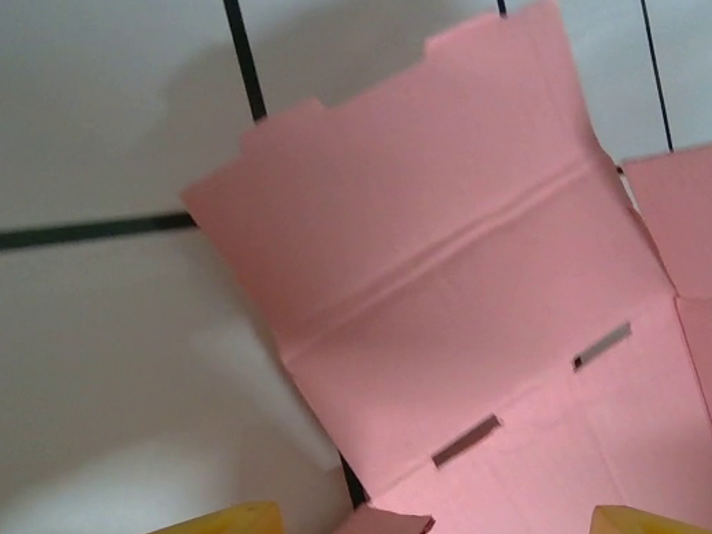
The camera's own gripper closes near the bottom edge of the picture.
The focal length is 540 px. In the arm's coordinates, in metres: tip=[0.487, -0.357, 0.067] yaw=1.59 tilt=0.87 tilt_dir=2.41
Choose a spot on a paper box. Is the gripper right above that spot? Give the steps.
Paper box: at (520, 350)
Where the gripper would land: (302, 491)
Error right in the picture ≈ 0.045 m
Error up in the picture ≈ 0.035 m
Picture right, in the arm's axes = (cos(yaw), sin(yaw)) = (cos(1.59), sin(1.59)) = (-0.019, 1.000)
Picture up, in the arm's axes = (-sin(yaw), cos(yaw)) = (-1.000, -0.019)
Move = error right * picture right + error up * picture up = 0.045 * (-0.019, 1.000) + 0.035 * (-1.000, -0.019) = (-0.036, 0.044) m
New position = tip + move = (0.487, -0.357) + (-0.036, 0.044) = (0.451, -0.313) m
Distance to move = sqrt((-0.036)^2 + 0.044^2) = 0.057 m
Lined up (within 0.02 m)? 0.057 >= 0.02, so no
